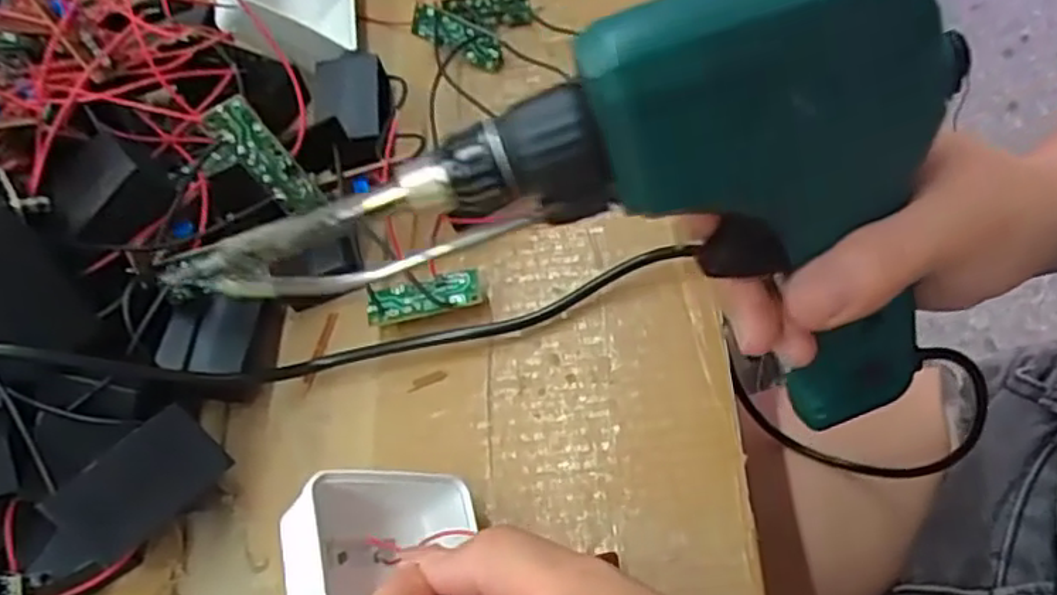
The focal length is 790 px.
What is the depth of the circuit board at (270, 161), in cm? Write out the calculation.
Endpoints: (216, 105), (306, 211)
Real size ~ 5.0 cm
Size in pixels = sqrt((306 - 216)**2 + (211 - 105)**2) = 139 px
Depth = focal length * real size / size in pixels = 790 * 5.0 / 139 = 28.4 cm
